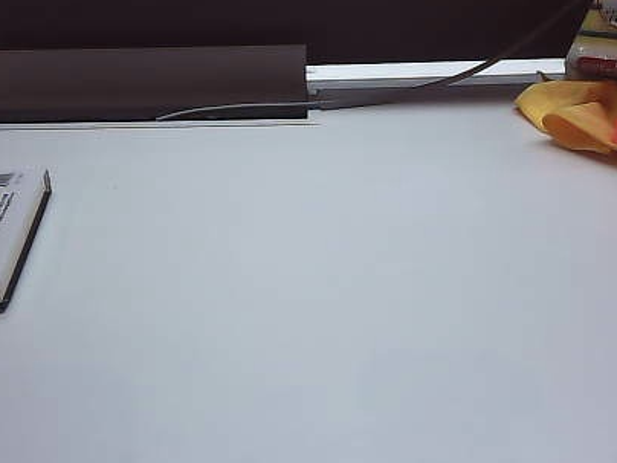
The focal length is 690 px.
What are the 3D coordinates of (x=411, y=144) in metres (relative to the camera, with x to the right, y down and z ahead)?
(0.095, -0.080, 0.640)

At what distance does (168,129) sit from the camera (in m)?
0.686

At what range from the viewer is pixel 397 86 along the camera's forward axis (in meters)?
0.793

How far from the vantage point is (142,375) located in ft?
1.181

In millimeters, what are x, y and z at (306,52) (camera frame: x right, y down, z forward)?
(-3, -205, 794)

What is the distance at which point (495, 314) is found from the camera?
0.404 meters

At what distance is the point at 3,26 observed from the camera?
0.774m

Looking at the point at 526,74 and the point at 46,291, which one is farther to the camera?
the point at 526,74

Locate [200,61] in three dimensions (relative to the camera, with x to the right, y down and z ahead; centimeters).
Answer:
(-12.0, -18.9, 77.0)

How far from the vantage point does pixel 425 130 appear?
66.8 centimetres

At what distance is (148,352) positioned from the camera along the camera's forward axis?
0.377 m

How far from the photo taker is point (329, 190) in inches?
21.89

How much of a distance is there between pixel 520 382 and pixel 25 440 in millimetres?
240

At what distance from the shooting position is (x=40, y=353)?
0.377 metres

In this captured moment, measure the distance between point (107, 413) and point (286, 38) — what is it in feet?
1.808

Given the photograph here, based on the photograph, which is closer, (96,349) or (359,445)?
(359,445)

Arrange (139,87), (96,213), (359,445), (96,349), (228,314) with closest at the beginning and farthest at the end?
(359,445)
(96,349)
(228,314)
(96,213)
(139,87)

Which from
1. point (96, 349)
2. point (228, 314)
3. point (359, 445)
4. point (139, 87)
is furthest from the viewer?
point (139, 87)

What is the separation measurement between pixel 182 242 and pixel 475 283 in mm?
200

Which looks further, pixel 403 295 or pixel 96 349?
pixel 403 295

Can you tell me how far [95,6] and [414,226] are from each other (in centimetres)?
47.6

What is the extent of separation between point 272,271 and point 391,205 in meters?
0.127

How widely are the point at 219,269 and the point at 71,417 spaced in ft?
0.480
